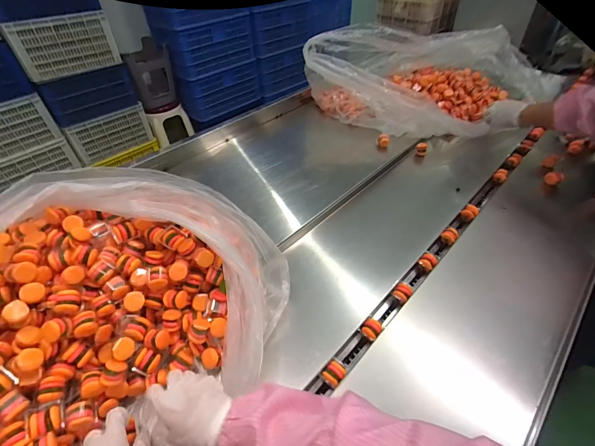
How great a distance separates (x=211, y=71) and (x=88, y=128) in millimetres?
824

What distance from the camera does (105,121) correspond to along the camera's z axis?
6.170ft

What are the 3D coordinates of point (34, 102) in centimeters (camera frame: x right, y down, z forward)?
(-136.9, -62.9, 162.1)

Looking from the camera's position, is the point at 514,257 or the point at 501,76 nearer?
the point at 514,257

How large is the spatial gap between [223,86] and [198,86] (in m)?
0.189

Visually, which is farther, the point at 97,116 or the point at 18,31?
the point at 97,116

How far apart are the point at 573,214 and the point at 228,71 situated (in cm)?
205.1

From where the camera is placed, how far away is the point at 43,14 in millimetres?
1454

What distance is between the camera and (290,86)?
2.469 m

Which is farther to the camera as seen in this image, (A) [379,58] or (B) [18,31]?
(B) [18,31]

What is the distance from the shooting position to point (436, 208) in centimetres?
75.7

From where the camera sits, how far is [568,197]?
2.733ft

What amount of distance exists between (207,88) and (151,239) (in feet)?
6.005

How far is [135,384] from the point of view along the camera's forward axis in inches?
18.67

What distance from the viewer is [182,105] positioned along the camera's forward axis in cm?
211.6

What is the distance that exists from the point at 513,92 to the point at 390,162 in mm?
617

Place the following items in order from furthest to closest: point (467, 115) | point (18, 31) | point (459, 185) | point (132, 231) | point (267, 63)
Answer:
point (267, 63)
point (18, 31)
point (467, 115)
point (459, 185)
point (132, 231)

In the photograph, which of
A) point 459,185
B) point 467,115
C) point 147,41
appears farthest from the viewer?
point 147,41

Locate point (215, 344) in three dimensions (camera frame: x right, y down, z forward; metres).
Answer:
(-0.136, 0.202, 0.516)

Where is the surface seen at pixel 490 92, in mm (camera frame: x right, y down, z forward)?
(648, -441, 1046)

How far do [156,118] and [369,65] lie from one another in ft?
5.017

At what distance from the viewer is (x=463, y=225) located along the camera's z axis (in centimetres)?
72.2

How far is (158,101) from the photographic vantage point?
211.7 centimetres
